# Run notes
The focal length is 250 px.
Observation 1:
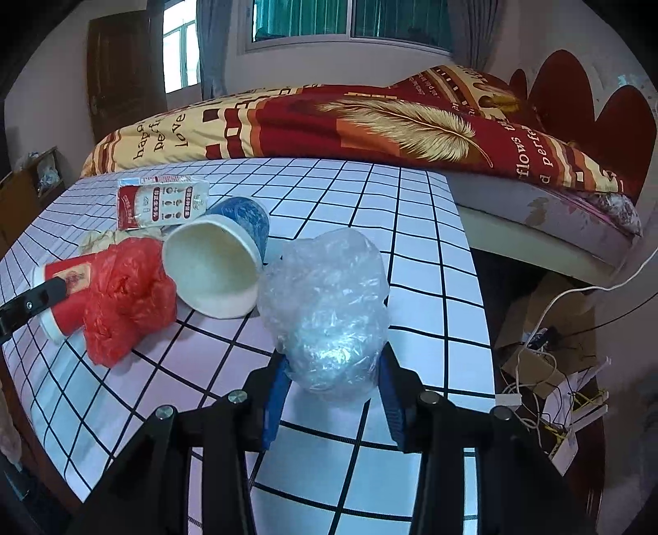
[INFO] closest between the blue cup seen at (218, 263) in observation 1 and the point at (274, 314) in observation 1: The point at (274, 314) in observation 1.
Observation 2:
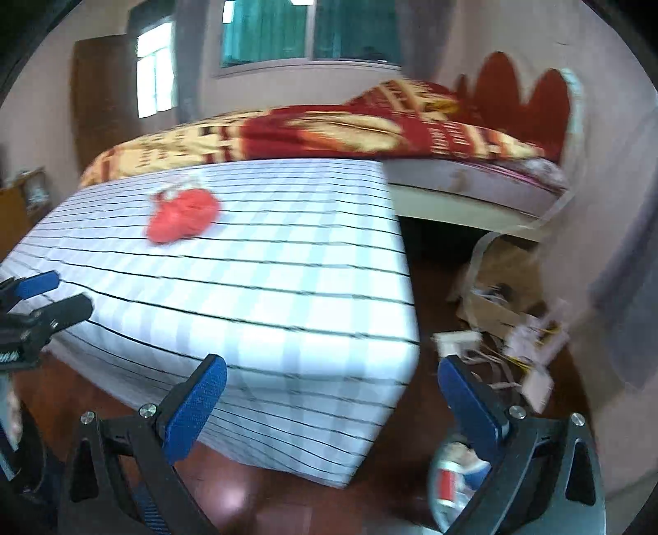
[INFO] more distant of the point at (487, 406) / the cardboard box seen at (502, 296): The cardboard box seen at (502, 296).
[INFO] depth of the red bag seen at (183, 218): 0.260 meters.
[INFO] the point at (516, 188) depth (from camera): 0.587 meters.
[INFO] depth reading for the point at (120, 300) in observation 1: 0.121 meters.
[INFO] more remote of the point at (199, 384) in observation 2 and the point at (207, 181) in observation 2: The point at (207, 181) in observation 2.
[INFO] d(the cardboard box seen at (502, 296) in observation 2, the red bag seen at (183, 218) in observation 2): 0.967 meters.
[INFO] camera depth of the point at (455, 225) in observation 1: 0.260 meters.
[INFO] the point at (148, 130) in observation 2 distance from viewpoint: 1.853 meters.
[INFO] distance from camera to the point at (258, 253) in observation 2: 0.247 meters.
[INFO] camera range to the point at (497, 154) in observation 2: 0.542 meters.
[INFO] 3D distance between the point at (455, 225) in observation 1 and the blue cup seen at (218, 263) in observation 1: 0.246 meters.
